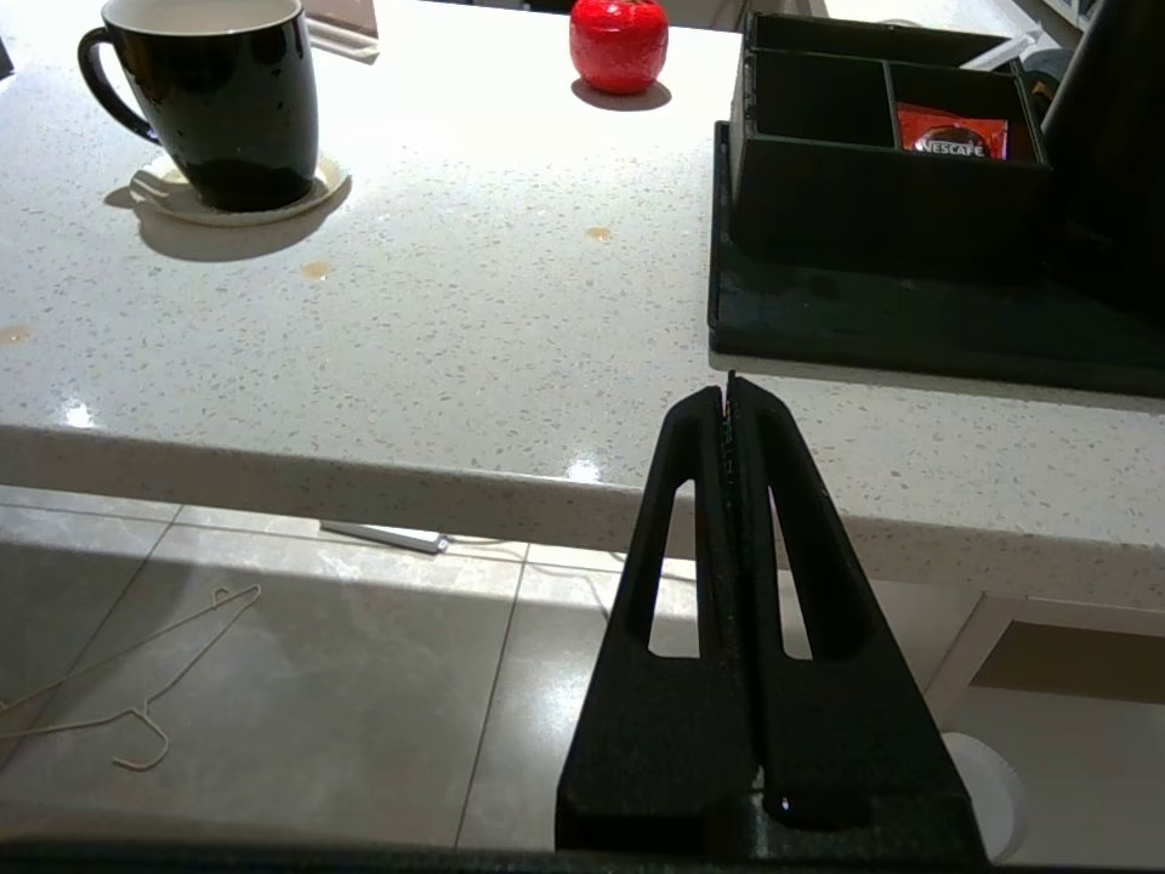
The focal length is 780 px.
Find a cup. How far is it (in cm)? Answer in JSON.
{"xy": [214, 52], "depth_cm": 36.5}
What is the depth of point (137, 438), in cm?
30.5
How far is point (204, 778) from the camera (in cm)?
104.6
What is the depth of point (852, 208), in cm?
40.9
